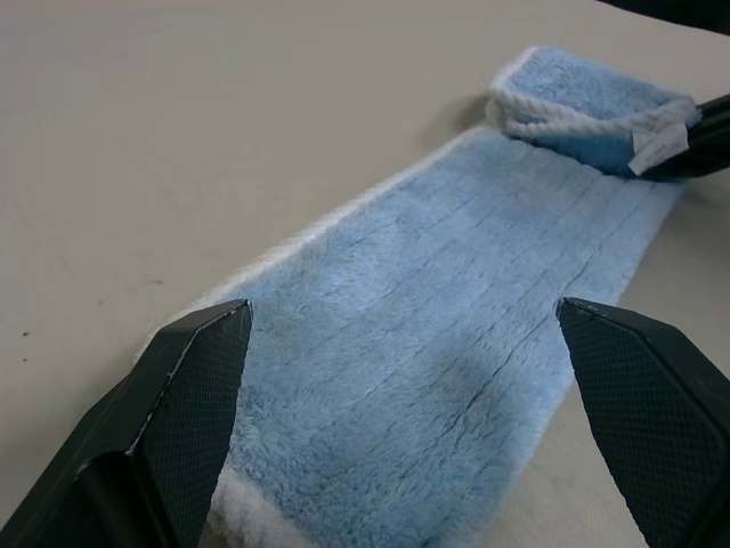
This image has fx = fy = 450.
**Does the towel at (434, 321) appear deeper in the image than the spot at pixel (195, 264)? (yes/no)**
no

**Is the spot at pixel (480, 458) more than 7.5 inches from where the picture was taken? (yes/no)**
no

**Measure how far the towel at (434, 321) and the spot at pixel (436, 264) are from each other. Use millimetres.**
26 millimetres

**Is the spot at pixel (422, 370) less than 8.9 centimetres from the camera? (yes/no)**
no

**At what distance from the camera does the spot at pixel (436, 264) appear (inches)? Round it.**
6 inches

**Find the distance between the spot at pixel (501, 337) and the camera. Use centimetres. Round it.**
14 centimetres

